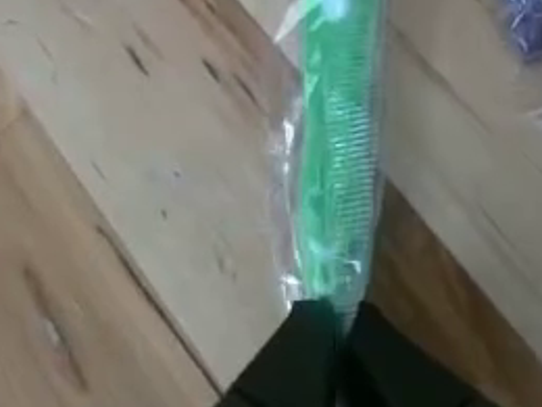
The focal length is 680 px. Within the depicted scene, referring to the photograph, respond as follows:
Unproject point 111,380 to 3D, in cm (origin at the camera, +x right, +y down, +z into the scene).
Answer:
(-2.7, 3.0, 11.4)

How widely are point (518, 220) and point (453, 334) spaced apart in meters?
0.021

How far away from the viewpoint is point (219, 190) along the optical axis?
11.5 centimetres

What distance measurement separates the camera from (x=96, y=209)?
4.69 inches

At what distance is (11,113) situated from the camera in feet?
0.413

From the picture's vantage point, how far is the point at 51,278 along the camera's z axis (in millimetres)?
119

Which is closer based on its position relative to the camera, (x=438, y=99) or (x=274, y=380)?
(x=274, y=380)

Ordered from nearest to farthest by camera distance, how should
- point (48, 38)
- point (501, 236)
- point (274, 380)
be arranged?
point (274, 380)
point (501, 236)
point (48, 38)

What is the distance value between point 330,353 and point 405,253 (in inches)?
1.03

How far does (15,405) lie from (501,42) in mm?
102

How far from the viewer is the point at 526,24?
109 mm

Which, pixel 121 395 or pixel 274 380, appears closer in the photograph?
pixel 274 380

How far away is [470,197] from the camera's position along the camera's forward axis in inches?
4.21

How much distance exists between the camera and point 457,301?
4.12 inches

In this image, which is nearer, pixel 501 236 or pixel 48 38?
pixel 501 236

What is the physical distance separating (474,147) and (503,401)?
0.040m

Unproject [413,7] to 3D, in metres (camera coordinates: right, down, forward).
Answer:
(0.024, -0.033, 0.114)

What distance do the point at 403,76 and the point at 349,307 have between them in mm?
39

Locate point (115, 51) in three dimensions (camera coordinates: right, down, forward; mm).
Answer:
(-28, -28, 124)

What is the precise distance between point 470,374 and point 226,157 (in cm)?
5.3

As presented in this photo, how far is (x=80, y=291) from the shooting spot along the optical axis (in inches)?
4.62

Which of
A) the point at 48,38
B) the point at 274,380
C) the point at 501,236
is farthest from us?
the point at 48,38

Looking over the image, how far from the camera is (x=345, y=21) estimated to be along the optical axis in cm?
11.2
